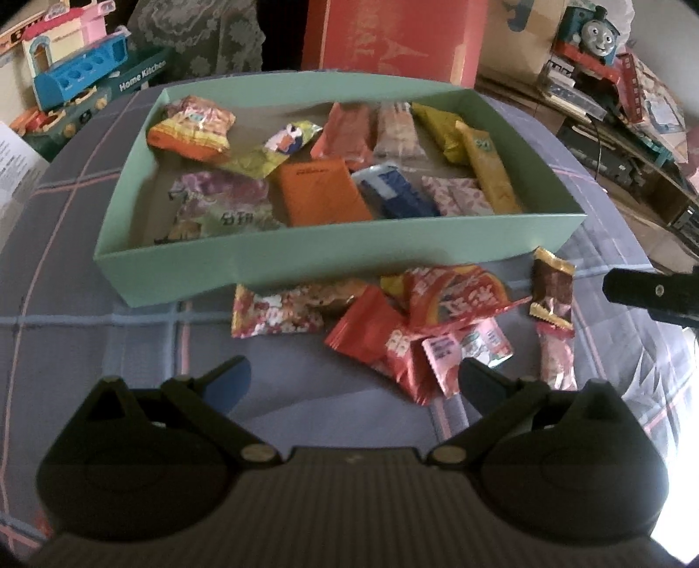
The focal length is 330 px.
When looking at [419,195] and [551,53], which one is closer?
[419,195]

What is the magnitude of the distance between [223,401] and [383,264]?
0.14 m

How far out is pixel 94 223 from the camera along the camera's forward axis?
223 mm

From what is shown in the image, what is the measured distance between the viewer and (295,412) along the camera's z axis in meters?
0.17

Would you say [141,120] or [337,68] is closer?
[141,120]

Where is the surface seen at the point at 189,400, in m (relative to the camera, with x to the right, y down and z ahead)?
(-0.045, 0.033, 0.077)

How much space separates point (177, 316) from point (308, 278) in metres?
0.09

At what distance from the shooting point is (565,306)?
237 mm

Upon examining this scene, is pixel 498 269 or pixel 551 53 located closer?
pixel 498 269

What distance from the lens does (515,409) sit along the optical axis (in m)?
0.07

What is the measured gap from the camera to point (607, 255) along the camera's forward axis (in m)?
0.30

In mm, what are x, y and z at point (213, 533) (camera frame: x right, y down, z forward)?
(-22, 40, 36)

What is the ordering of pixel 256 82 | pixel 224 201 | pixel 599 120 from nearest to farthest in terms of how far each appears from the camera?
pixel 224 201 → pixel 256 82 → pixel 599 120

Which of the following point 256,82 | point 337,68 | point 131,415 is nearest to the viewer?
point 131,415

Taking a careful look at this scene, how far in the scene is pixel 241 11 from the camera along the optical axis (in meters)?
0.60

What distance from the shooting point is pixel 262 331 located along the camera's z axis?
19.0 cm

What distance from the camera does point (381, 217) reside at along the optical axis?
255 mm

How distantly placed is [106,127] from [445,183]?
44.3cm

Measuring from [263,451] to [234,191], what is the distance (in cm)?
20.0

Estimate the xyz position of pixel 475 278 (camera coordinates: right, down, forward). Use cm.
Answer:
(8.1, -0.1, 20.3)

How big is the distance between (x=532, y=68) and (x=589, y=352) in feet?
2.31

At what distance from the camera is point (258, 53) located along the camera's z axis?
69.6 centimetres

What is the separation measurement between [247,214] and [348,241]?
6.8 cm
